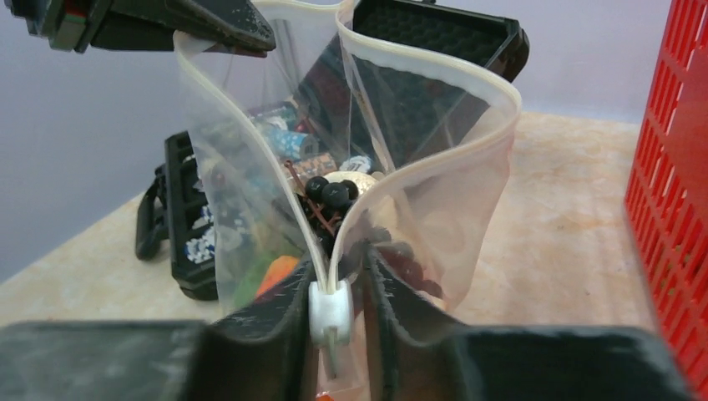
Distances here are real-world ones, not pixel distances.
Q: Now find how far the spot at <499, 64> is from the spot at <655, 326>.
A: 259mm
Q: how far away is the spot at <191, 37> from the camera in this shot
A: 165mm
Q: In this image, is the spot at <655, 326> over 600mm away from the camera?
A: No
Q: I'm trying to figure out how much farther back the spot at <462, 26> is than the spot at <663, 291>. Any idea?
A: 144mm
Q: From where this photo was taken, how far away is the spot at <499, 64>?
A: 345mm
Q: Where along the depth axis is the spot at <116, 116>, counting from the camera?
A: 549mm
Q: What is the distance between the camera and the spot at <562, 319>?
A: 300mm
